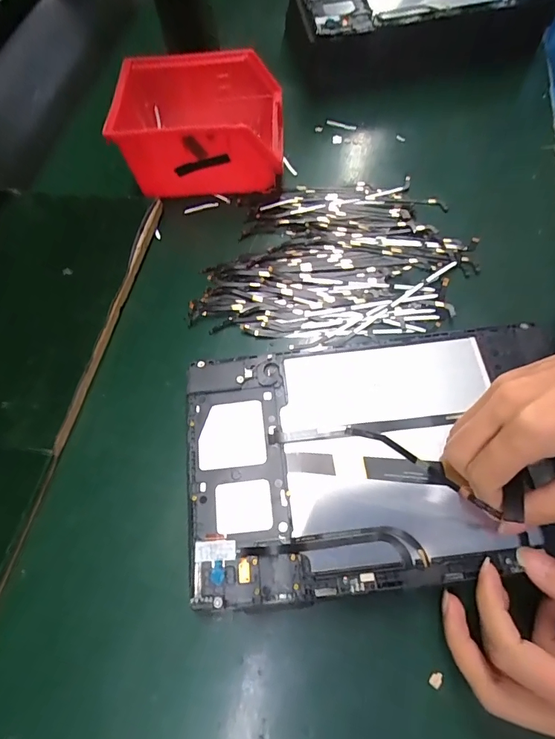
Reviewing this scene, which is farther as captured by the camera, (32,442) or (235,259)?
(235,259)

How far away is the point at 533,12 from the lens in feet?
1.325

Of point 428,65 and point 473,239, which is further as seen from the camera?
point 428,65

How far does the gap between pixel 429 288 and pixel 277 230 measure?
5.49 inches

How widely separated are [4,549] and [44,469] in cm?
5.1

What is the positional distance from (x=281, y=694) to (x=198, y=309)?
0.258 m

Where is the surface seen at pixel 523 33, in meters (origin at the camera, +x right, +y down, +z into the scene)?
(0.247, -0.338, 0.418)

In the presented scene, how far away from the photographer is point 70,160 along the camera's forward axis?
1.548 feet

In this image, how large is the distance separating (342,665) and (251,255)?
0.296 meters

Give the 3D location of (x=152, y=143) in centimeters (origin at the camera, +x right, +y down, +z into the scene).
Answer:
(-10.3, -18.7, 34.5)

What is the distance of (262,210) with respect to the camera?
37.6cm

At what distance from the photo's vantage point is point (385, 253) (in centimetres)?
34.7

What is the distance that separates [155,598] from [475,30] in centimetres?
57.0

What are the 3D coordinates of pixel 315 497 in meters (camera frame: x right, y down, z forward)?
(0.022, 0.076, 0.246)

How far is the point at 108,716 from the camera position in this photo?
0.227m

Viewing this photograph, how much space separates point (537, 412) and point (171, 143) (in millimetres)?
330

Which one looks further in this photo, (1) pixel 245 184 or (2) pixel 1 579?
(1) pixel 245 184

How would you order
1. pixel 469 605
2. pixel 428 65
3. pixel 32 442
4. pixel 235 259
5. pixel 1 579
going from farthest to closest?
pixel 428 65 → pixel 235 259 → pixel 32 442 → pixel 1 579 → pixel 469 605

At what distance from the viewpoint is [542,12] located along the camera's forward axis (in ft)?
1.339

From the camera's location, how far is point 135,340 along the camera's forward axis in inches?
12.77

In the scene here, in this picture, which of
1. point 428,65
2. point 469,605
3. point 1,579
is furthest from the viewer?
point 428,65

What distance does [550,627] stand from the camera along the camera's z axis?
22.1 centimetres

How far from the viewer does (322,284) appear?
13.23 inches
